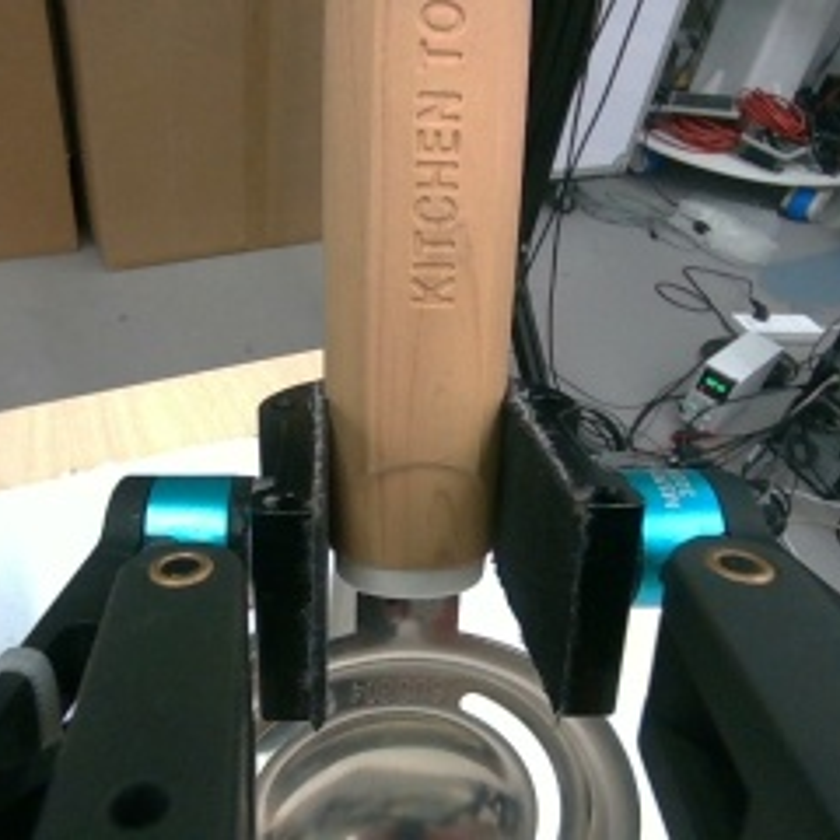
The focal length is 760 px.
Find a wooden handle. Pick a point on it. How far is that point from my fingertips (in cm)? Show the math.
Where the fingertips would meet: pixel (391, 463), depth ≈ 11.2 cm
Wooden handle: pixel (428, 57), depth ≈ 8.5 cm
Ahead = object depth - fingertip depth = 8.5 - 11.2 = -2.7 cm
Right of the fingertips ≈ 0.2 cm
Down from the fingertips ≈ -4.7 cm
Distance = √(ahead² + right² + down²) = √((-2.7)² + 0.2² + (-4.7)²) = 5.4 cm
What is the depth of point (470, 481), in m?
0.097
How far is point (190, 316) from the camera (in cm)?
176.8
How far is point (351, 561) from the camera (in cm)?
10.1
